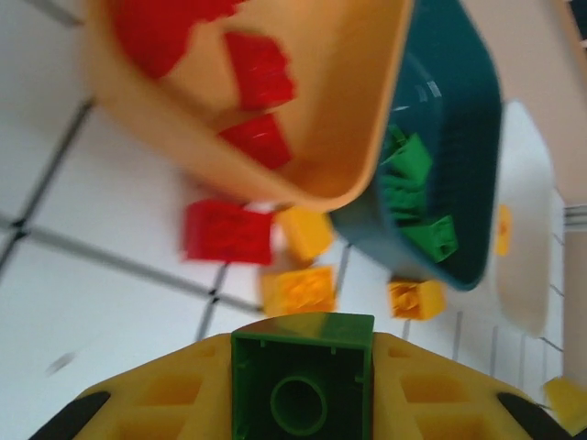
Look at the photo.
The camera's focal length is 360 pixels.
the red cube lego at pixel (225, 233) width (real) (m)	0.031
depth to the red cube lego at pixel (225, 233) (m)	0.194
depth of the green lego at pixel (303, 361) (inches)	2.9
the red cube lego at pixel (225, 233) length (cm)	4.8
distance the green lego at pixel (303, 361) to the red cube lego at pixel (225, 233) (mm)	127
